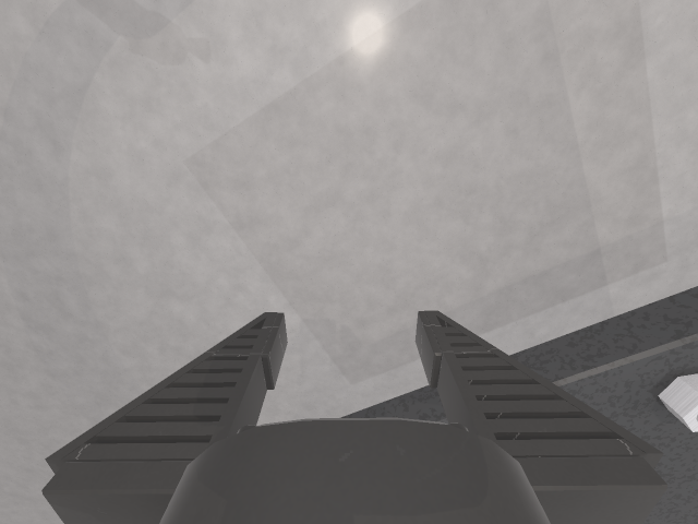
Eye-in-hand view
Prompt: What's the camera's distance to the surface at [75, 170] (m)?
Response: About 0.766 m from the camera.

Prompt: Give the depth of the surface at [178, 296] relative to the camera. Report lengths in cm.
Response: Roughly 92.6 cm.

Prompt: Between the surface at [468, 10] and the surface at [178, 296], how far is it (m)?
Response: Best guess: 1.055 m.

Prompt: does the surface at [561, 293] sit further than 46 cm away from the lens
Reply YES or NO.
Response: YES

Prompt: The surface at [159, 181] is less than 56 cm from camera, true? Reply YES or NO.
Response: NO

